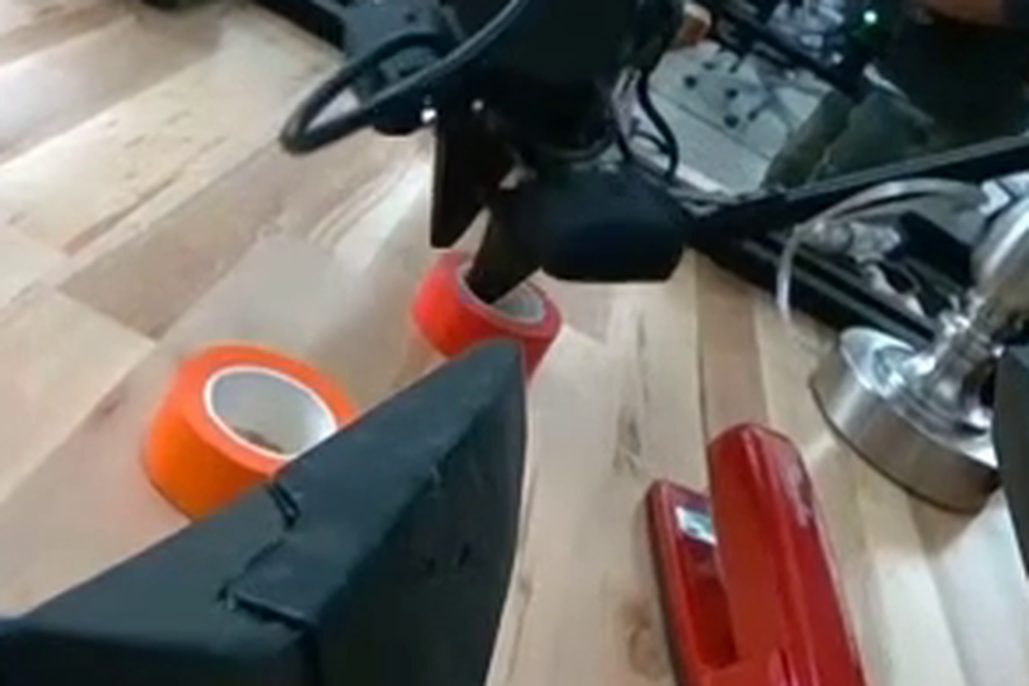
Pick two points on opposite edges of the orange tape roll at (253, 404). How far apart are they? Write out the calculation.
Real span ≈ 5.9 cm
Opposite edges: (147, 476), (304, 365)
Span in the image = √((304 - 147)² + (476 - 365)²) = 192 px
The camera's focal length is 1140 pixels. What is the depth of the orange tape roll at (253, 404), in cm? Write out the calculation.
Distance from the camera = focal length × real span / span in the image = 1140 × 5.9 / 192 = 35.0 cm
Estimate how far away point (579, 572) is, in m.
0.416
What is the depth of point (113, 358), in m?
0.376
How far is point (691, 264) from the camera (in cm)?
77.2
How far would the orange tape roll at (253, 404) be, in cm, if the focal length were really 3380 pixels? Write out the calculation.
Distance from the camera = focal length × real span / span in the image = 3380 × 5.9 / 192 = 103.9 cm
